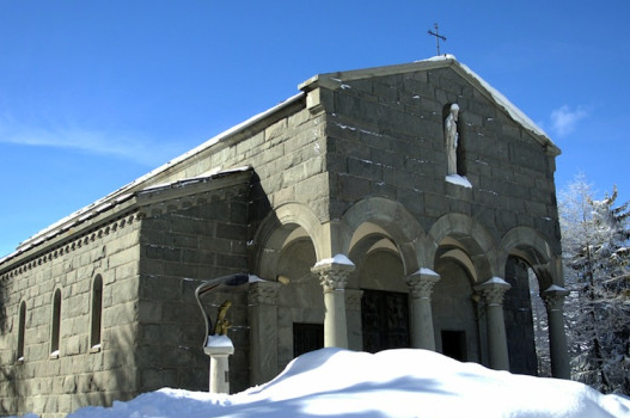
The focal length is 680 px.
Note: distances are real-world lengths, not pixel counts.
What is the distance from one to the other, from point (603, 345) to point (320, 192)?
1663 cm

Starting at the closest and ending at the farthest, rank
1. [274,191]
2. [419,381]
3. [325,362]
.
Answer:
[419,381]
[325,362]
[274,191]

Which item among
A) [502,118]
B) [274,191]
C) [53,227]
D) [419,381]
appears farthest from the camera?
[53,227]

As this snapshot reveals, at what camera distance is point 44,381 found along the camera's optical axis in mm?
15209

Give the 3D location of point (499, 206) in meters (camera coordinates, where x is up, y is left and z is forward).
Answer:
(0.07, -4.09, 15.14)

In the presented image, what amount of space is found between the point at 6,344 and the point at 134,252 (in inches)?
322

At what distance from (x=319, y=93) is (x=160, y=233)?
3.90 metres

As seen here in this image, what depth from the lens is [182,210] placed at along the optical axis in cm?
1292

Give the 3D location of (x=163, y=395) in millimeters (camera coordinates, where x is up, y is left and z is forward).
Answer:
(-2027, 1645, 7284)

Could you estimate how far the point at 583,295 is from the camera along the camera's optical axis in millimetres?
25034

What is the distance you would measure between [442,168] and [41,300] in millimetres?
10025

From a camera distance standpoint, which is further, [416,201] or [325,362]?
[416,201]

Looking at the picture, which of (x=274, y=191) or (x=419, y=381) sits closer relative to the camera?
(x=419, y=381)

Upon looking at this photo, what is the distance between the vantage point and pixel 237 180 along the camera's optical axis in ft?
45.2

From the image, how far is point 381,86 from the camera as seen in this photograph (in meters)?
13.6

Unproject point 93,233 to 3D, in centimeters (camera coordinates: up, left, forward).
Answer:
(-51, 461, 1403)

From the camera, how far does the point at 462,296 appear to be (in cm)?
1692

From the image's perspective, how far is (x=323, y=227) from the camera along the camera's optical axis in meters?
11.9

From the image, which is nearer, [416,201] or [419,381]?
[419,381]

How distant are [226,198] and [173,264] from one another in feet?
6.04

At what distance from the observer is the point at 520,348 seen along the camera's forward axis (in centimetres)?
1742

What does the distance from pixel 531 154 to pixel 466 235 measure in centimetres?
358

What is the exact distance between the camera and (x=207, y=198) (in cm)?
1334
